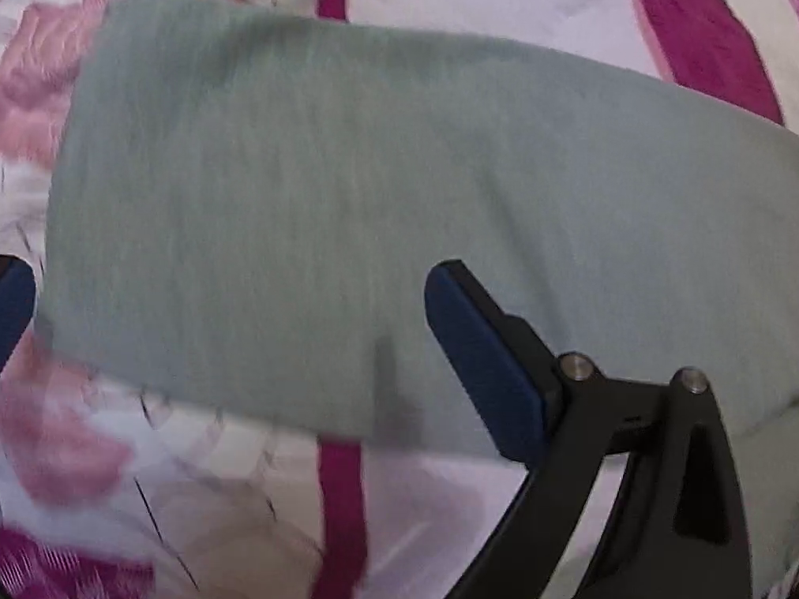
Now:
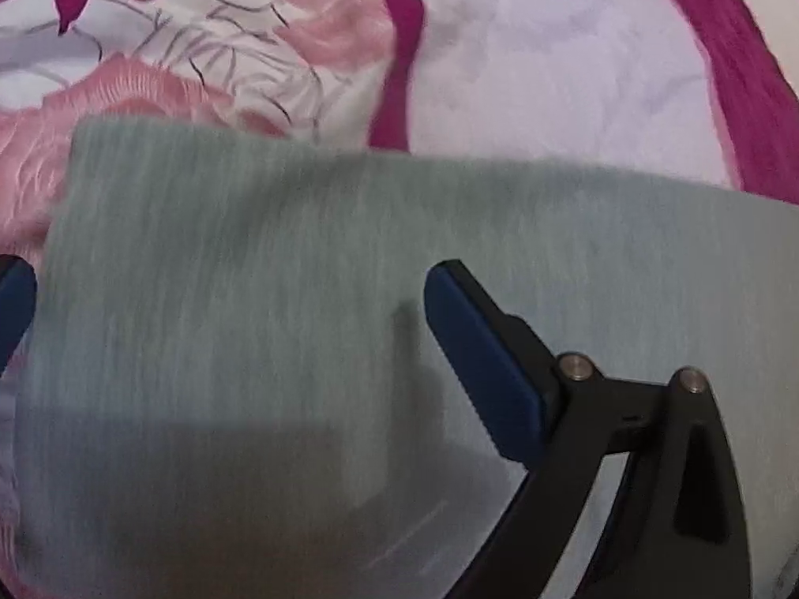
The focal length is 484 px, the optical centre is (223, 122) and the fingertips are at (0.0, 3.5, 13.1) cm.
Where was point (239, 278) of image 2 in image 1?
[221, 94]
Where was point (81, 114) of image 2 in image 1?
[111, 0]
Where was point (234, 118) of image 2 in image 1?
out of view
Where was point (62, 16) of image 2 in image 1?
out of view
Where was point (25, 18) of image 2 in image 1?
out of view
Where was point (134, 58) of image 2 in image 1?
out of view
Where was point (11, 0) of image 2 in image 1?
out of view
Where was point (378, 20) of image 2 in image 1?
out of view
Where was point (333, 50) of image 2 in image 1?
out of view
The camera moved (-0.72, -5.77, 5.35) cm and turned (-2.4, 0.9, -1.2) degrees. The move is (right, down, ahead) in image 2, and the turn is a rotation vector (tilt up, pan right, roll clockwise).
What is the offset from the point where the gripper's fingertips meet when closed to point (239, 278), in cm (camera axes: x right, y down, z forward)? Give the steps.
Same point in image 1: (221, 94)
Lens distortion: small
Corrected for the turn = (221, 94) rotated by (2.4, -0.9, 1.2) degrees = (214, 73)
Parallax in y = 73 - 278 = -205 px
Pixels from centre = 73 - 122 = -49 px
Depth = (focal length · move down - pixels from centre · move ahead) / parallax = (484 · (-5.77) - (-49) · 5.35) / (-205) = (-2792.68 - (-262.15)) / (-205) = -2530.53 / (-205) = 12.3 cm
Right of the camera = (x - centre x) · depth / focal length = (239 - 223) · 12.3 / 484 = 0.4 cm
Down from the camera = (y - centre y) · depth / focal length = (278 - 122) · 12.3 / 484 = 4.0 cm
From the fingertips = (right, down, depth) - fingertips = (0.4, 4.0, 12.3) - (0.0, 3.5, 13.1) = (0.4, 0.5, -0.8) cm
Between the fingers? yes
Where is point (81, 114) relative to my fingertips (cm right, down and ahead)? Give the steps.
Same point in image 1: (111, 0)
Lens distortion: small
Corrected for the turn = (111, 0) rotated by (2.4, -0.9, 1.2) degrees = (104, -25)
Parallax in y = -25 - 114 = -139 px
Pixels from centre = -25 - 122 = -147 px
Depth = (focal length · move down - pixels from centre · move ahead) / parallax = (484 · (-5.77) - (-147) · 5.35) / (-139) = (-2792.68 - (-786.45)) / (-139) = -2006.23 / (-139) = 14.4 cm
Right of the camera ≈ -4.4 cm
Down from the camera ≈ -0.3 cm
From the fingertips = (right, down, depth) - fingertips = (-4.4, -0.3, 14.4) - (0.0, 3.5, 13.1) = (-4.4, -3.8, 1.3) cm
Between the fingers? no
